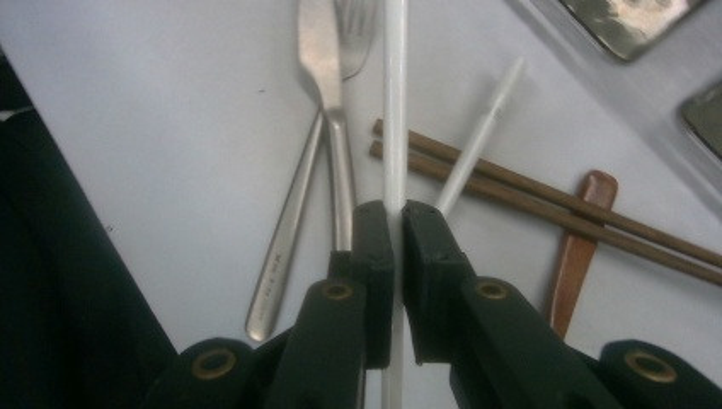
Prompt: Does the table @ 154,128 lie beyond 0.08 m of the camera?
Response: Yes.

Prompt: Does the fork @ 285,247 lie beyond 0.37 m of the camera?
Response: No.

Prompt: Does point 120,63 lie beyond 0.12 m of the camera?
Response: Yes.

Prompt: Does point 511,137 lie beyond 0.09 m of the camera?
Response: Yes.

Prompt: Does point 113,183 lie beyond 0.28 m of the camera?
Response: No.

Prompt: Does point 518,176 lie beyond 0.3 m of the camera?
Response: No.

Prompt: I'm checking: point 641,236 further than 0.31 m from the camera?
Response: No.

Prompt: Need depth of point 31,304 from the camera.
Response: 0.189 m.

